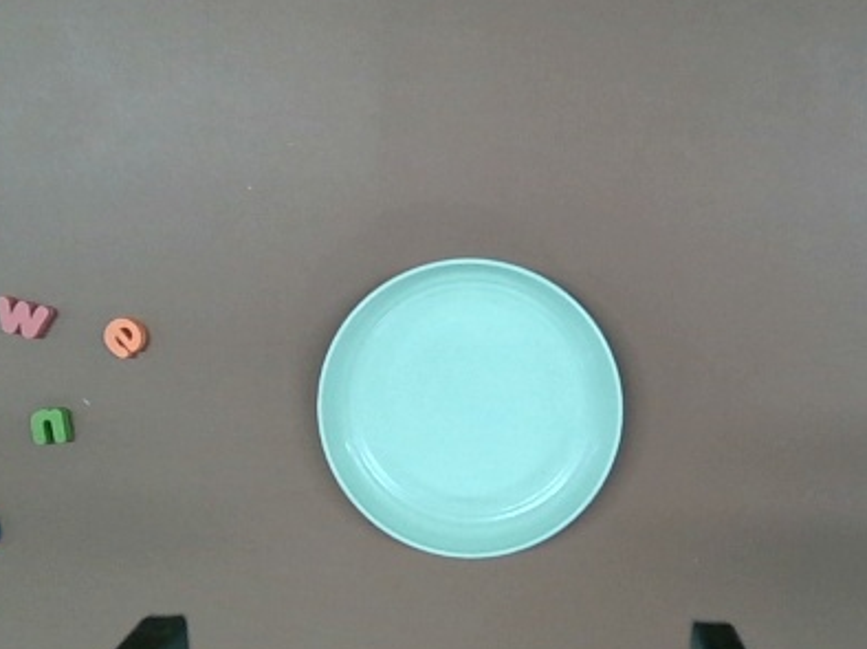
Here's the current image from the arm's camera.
[INFO] measured depth of the pale mint-green plate: 0.572m.
[INFO] the pale mint-green plate width estimate: 0.198m.
